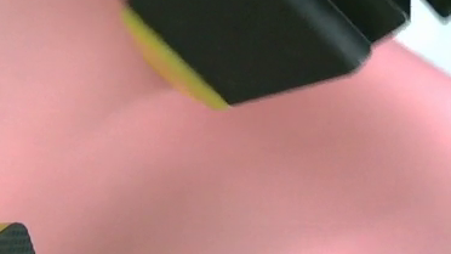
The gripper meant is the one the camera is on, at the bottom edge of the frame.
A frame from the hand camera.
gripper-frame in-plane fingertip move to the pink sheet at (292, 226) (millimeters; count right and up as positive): (+12, -62)
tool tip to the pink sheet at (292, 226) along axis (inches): 2.7
